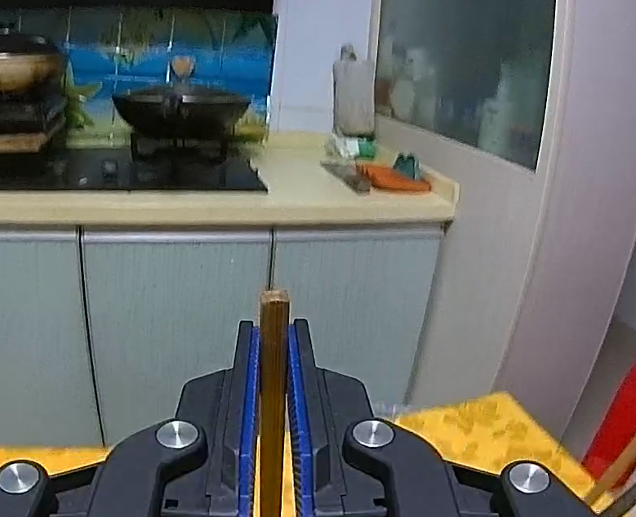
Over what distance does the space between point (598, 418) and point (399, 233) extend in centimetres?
120.8

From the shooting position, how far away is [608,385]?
1.764m

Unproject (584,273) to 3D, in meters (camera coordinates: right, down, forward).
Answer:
(0.522, 0.038, 0.889)

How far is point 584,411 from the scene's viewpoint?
64.34 inches

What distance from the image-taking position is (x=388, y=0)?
4.316 feet

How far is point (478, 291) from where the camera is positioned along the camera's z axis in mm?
985

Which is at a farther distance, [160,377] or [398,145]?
[398,145]

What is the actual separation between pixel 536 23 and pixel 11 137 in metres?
1.022

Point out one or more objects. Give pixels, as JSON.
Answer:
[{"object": "chopstick", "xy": [269, 490]}]

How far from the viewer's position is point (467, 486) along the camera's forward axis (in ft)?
0.258

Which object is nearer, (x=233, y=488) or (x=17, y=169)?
(x=233, y=488)

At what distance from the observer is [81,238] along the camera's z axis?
33.57 inches

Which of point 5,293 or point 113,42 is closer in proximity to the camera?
point 5,293

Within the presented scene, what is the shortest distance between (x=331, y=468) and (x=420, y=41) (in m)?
1.262

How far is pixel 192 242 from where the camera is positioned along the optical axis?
91.9cm

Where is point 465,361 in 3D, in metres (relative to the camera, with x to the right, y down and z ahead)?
(0.316, 0.220, 1.027)

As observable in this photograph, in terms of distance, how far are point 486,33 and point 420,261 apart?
50.6 centimetres

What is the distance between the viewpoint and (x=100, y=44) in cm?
119.6
